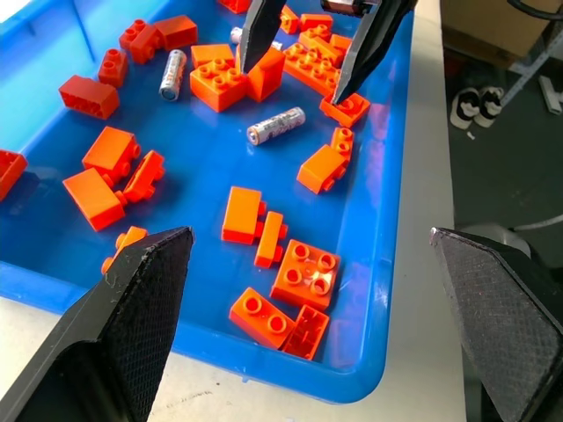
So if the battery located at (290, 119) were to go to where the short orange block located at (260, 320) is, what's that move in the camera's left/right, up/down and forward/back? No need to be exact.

2 cm left, then 12 cm down, then 8 cm back

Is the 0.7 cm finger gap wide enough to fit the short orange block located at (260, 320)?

No

